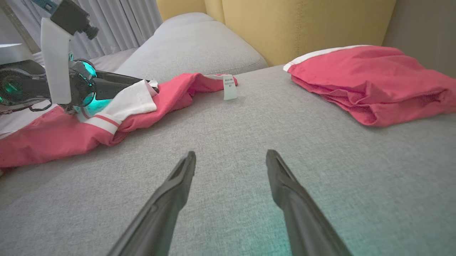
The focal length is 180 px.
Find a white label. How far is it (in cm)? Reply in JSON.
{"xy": [230, 91], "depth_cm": 24.9}
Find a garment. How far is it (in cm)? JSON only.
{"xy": [361, 79], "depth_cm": 18.7}
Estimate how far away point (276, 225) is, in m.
0.120
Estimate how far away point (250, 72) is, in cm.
34.1
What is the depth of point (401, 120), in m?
0.174
